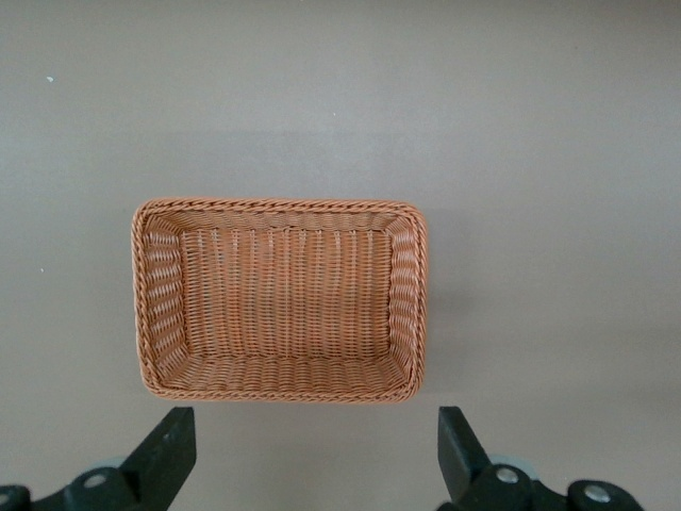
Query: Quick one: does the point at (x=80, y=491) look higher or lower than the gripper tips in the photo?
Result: Lower.
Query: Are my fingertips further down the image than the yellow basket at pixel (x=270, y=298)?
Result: Yes.
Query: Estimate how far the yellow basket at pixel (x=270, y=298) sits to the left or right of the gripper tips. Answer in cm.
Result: 8.5 centimetres left.
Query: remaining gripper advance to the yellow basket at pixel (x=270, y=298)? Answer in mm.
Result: 372 millimetres.
